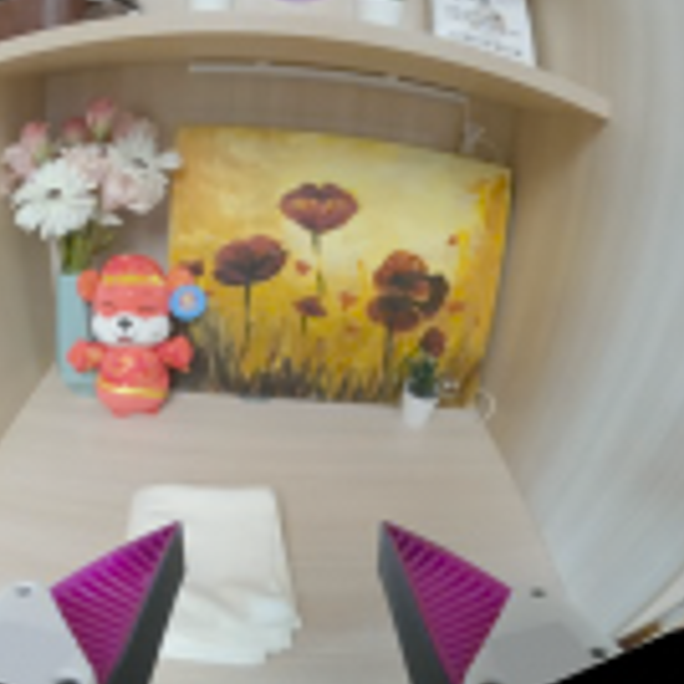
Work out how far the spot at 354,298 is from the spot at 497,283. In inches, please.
about 8.9in
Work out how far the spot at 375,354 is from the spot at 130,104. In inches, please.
about 20.6in
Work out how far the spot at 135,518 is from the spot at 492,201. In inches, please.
about 24.9in
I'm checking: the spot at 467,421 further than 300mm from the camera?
yep
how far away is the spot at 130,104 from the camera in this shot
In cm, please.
about 52.7cm
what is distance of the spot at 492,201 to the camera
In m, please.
about 0.617m
